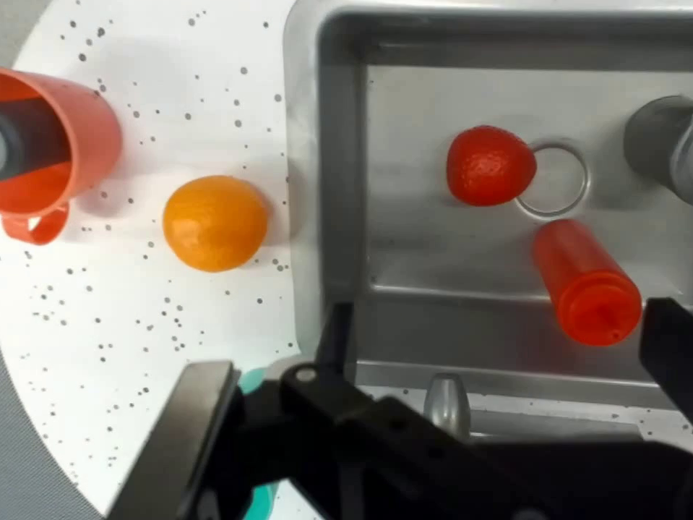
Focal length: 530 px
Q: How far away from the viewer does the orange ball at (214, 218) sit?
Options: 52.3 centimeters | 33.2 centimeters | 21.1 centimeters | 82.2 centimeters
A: 21.1 centimeters
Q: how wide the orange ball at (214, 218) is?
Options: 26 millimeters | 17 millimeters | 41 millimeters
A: 41 millimeters
